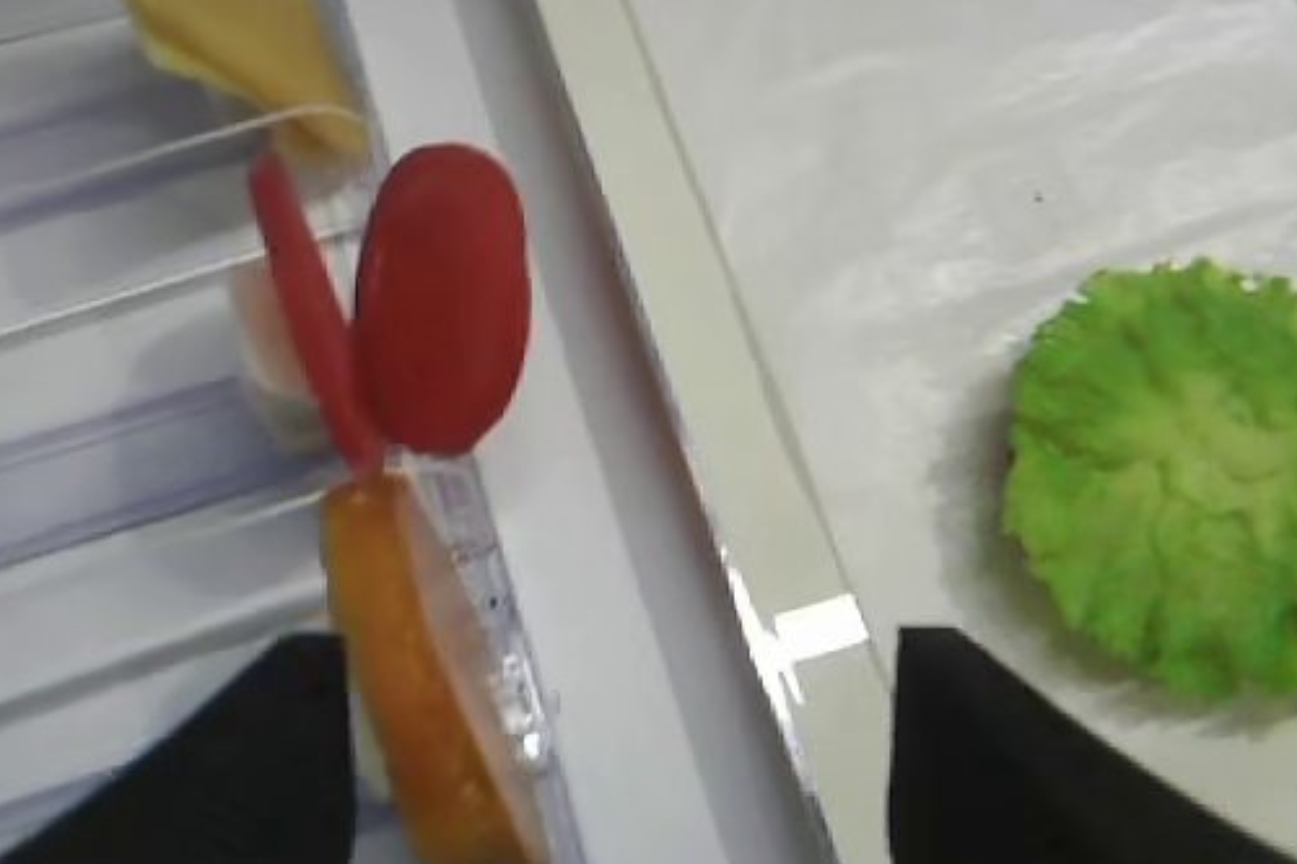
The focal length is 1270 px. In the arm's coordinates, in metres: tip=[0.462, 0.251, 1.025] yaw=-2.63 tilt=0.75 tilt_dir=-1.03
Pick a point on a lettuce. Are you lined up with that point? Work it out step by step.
Lettuce: at (1223, 478)
Where the gripper would land if lowered straight down: (635, 847)
Offset right in the image: about 0.153 m
Offset up in the image: about 0.088 m
Image right, in the arm's axes = (cos(yaw), sin(yaw)) = (cos(-2.63), sin(-2.63)) = (-0.872, -0.490)
Image up, in the arm's axes = (-sin(yaw), cos(yaw)) = (0.490, -0.872)
Move = offset right * image right + offset up * image up = 0.153 * (-0.872, -0.490) + 0.088 * (0.490, -0.872) = (-0.090, -0.152) m
New position = tip + move = (0.462, 0.251) + (-0.090, -0.152) = (0.372, 0.099) m
Distance to move = sqrt((-0.090)^2 + (-0.152)^2) = 0.177 m
Lined up (within 0.02 m)? 0.177 >= 0.02, so no
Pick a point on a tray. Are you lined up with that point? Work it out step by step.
Tray: at (836, 395)
Where the gripper would land if lowered straight down: (635, 847)
Offset right in the image: about 0.059 m
Offset up in the image: about 0.122 m
Image right, in the arm's axes = (cos(yaw), sin(yaw)) = (cos(-2.63), sin(-2.63)) = (-0.872, -0.490)
Image up, in the arm's axes = (-sin(yaw), cos(yaw)) = (0.490, -0.872)
Move = offset right * image right + offset up * image up = 0.059 * (-0.872, -0.490) + 0.122 * (0.490, -0.872) = (0.008, -0.135) m
New position = tip + move = (0.462, 0.251) + (0.008, -0.135) = (0.470, 0.116) m
Distance to move = sqrt(0.008^2 + (-0.135)^2) = 0.135 m
Lined up (within 0.02 m)? 0.135 >= 0.02, so no
